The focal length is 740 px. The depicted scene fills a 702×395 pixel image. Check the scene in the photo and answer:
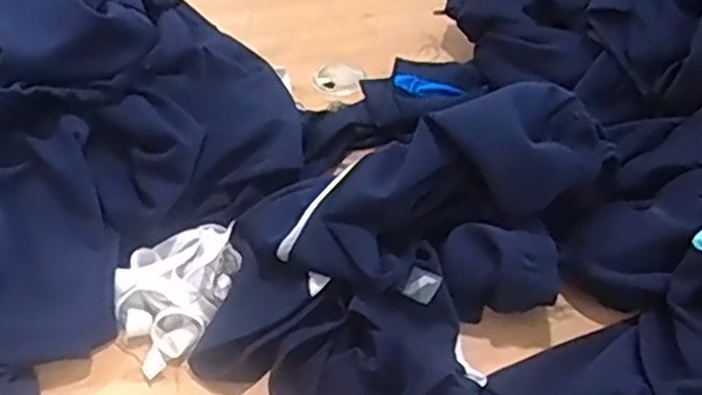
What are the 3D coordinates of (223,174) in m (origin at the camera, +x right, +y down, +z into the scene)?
(-0.114, -0.021, 0.661)

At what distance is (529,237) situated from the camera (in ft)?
1.88

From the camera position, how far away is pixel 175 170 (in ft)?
2.05

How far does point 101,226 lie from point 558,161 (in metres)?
0.38

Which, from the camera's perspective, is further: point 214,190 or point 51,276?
point 214,190

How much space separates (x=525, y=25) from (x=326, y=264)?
1.088 feet

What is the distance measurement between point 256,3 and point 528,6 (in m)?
0.38

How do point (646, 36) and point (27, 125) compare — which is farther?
point (646, 36)

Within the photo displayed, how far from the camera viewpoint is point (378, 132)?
0.74 metres

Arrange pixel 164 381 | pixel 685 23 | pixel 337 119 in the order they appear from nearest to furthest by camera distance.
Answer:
1. pixel 164 381
2. pixel 685 23
3. pixel 337 119

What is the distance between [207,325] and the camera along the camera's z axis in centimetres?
59.2

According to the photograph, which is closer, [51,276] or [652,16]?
[51,276]

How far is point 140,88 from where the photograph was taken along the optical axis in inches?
25.91

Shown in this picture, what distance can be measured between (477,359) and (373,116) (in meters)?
0.28

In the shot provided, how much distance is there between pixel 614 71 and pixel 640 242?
0.17 m

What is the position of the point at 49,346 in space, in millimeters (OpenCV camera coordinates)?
(-234, 115, 573)

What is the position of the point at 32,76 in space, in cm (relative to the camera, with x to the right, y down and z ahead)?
(-25.4, -9.6, 58.9)

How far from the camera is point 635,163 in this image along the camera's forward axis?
25.34 inches

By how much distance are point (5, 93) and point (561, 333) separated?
479 mm

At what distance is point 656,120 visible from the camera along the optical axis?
25.30 inches

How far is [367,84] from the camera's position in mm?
801

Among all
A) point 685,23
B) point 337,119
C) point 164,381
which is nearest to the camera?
point 164,381

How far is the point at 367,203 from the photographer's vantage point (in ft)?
1.93
